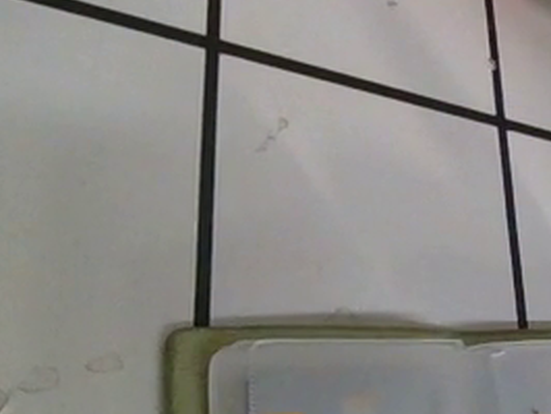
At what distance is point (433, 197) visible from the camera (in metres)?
0.23

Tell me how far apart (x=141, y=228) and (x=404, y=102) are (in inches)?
3.55

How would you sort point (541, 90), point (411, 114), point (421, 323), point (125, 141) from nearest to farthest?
point (125, 141), point (421, 323), point (411, 114), point (541, 90)

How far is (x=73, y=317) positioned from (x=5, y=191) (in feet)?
0.10

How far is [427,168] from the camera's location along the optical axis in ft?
0.77

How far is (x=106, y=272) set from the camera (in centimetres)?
18.3

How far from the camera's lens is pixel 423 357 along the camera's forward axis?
0.20 metres

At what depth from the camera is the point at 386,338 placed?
20.0cm

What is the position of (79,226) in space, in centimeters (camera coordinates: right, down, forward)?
(-4.1, 0.4, 18.3)

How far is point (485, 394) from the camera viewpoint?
20.6cm

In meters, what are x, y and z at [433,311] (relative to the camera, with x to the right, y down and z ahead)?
(0.043, 0.028, 0.221)

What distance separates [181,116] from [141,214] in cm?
2.7

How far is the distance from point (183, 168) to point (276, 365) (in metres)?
0.05

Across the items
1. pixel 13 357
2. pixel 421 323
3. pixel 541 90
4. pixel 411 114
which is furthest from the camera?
pixel 541 90

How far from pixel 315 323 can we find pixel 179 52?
7.5 cm

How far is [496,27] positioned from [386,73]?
55 millimetres

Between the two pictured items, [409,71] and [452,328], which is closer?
[452,328]

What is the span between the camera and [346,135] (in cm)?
22.5

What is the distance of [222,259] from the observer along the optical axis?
0.645 ft

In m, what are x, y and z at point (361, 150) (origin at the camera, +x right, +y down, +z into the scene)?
(0.024, -0.016, 0.226)

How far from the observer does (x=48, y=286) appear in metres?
0.18

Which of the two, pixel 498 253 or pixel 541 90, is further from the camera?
pixel 541 90

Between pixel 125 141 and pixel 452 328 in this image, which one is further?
pixel 452 328
